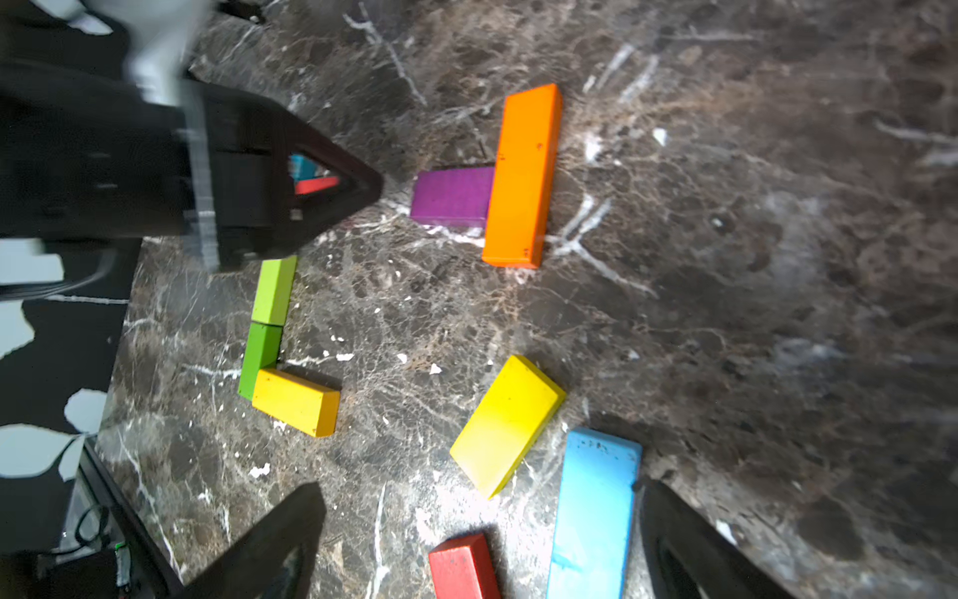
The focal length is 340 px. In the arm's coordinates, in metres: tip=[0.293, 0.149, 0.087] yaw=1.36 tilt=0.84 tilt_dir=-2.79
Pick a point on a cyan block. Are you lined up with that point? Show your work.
Cyan block: pixel (597, 497)
Going straight down, the gripper lands at: (560, 454)
Gap right in the image ~ 0.019 m
Gap up in the image ~ -0.011 m
Image right, in the arm's axes = (cos(yaw), sin(yaw)) = (cos(1.36), sin(1.36)) = (0.209, 0.978)
Image up, in the arm's axes = (-sin(yaw), cos(yaw)) = (-0.978, 0.209)
Move = gap right * image right + gap up * image up = 0.019 * (0.209, 0.978) + (-0.011) * (-0.978, 0.209) = (0.015, 0.016) m
New position = tip + move = (0.293, 0.149) + (0.015, 0.016) = (0.308, 0.165) m
Distance to move = sqrt(0.015**2 + 0.016**2) = 0.022 m
Lined up (within 0.02 m)? 0.022 >= 0.02, so no
